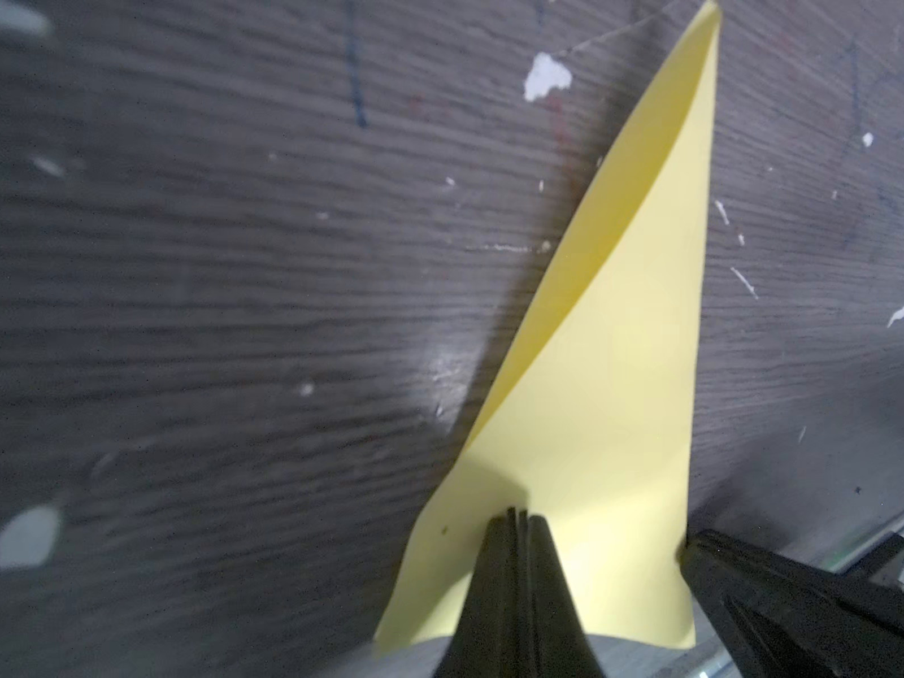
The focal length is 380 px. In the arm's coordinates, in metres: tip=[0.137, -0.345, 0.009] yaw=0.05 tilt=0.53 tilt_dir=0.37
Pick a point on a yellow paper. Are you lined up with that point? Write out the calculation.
Yellow paper: at (576, 450)
Spot straight below the gripper: (503, 544)
Gap right in the picture ≈ 0.015 m
Gap up in the picture ≈ 0.024 m
Picture right, in the arm's axes = (cos(yaw), sin(yaw)) = (cos(0.05), sin(0.05)) = (0.999, 0.050)
Picture up, in the arm's axes = (-sin(yaw), cos(yaw)) = (-0.050, 0.999)
Move = gap right × picture right + gap up × picture up = 0.015 × (0.999, 0.050) + 0.024 × (-0.050, 0.999) = (0.014, 0.025) m
Goal = tip + move = (0.137, -0.345) + (0.014, 0.025) = (0.151, -0.320) m
Length of the move = √(0.014² + 0.025²) = 0.029 m
Lined up (within 0.02 m)? 0.029 ≥ 0.02, so no
